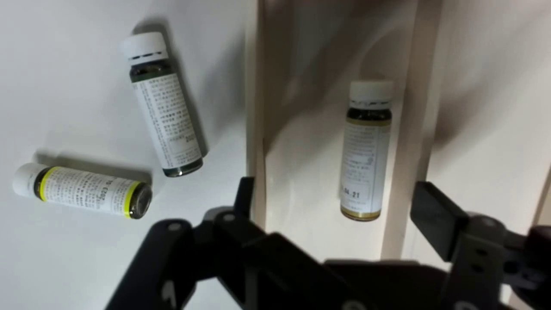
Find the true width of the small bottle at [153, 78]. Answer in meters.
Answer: 0.023
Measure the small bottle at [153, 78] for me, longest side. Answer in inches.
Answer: 3.0
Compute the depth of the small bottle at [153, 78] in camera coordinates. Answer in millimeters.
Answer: 164
